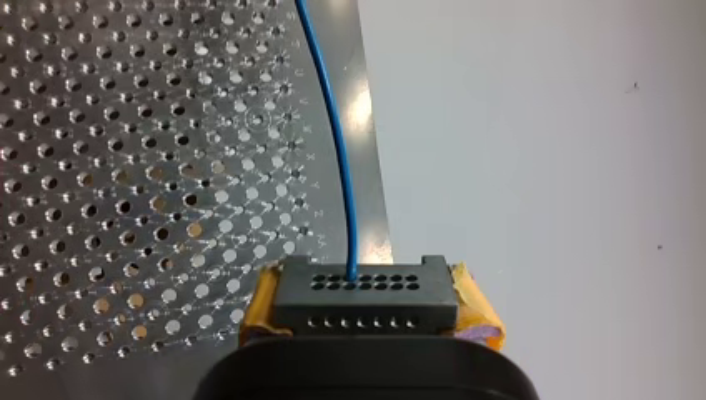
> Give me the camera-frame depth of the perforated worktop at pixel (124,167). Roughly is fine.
Around 32 cm
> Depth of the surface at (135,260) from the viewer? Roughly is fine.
Around 32 cm
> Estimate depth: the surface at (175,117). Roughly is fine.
Around 33 cm
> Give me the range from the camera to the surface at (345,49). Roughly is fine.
Around 36 cm
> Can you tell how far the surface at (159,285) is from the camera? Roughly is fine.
Around 32 cm
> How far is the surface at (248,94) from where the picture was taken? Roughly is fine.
Around 34 cm
